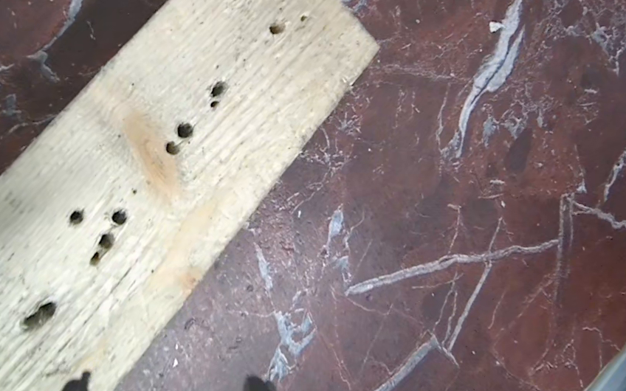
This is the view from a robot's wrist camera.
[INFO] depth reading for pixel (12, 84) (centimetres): 18.2
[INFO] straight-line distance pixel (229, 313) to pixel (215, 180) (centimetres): 7.5
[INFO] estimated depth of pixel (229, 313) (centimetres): 24.3
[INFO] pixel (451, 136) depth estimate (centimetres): 30.8
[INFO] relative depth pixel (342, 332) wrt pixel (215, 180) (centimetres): 8.2
